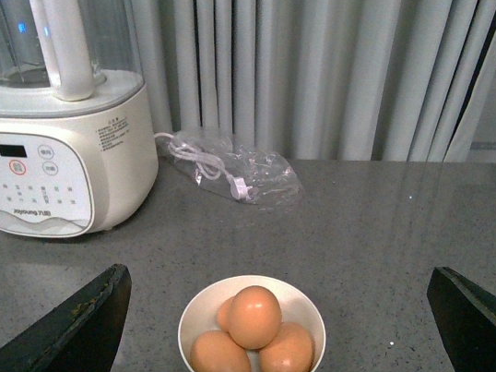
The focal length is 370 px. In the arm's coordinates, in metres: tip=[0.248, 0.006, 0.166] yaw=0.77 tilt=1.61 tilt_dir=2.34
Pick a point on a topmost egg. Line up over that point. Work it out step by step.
Topmost egg: pixel (254, 317)
Going straight down, the gripper lands: below the image
Error right in the image ≈ -0.003 m
Error up in the image ≈ 0.122 m
Image right, in the arm's axes = (cos(yaw), sin(yaw)) = (cos(0.77), sin(0.77)) = (0.718, 0.696)
Image up, in the arm's axes = (-sin(yaw), cos(yaw)) = (-0.696, 0.718)
Move = error right × image right + error up × image up = -0.003 × (0.718, 0.696) + 0.122 × (-0.696, 0.718) = (-0.087, 0.086) m
Goal = tip + move = (0.248, 0.006) + (-0.087, 0.086) = (0.161, 0.092) m
Distance to move = √((-0.087)² + 0.086²) = 0.122 m
Lined up already (within 0.02 m)? 0.122 ≥ 0.02, so no
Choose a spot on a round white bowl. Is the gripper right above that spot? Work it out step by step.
Round white bowl: pixel (304, 311)
Going straight down, the gripper lands: below the image
Error right in the image ≈ 0.041 m
Error up in the image ≈ 0.158 m
Image right, in the arm's axes = (cos(yaw), sin(yaw)) = (cos(0.77), sin(0.77)) = (0.718, 0.696)
Image up, in the arm's axes = (-sin(yaw), cos(yaw)) = (-0.696, 0.718)
Move = error right × image right + error up × image up = 0.041 × (0.718, 0.696) + 0.158 × (-0.696, 0.718) = (-0.081, 0.142) m
Goal = tip + move = (0.248, 0.006) + (-0.081, 0.142) = (0.167, 0.148) m
Distance to move = √((-0.081)² + 0.142²) = 0.163 m
Lined up (within 0.02 m)? 0.163 ≥ 0.02, so no
